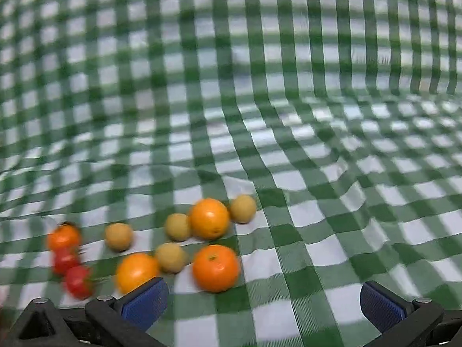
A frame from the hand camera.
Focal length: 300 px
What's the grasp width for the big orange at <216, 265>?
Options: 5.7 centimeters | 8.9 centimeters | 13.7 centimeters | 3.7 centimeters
3.7 centimeters
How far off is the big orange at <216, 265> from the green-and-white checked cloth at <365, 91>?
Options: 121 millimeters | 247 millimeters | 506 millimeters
506 millimeters
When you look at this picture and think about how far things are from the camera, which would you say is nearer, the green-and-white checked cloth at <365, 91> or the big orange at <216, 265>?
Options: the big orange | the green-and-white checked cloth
the big orange
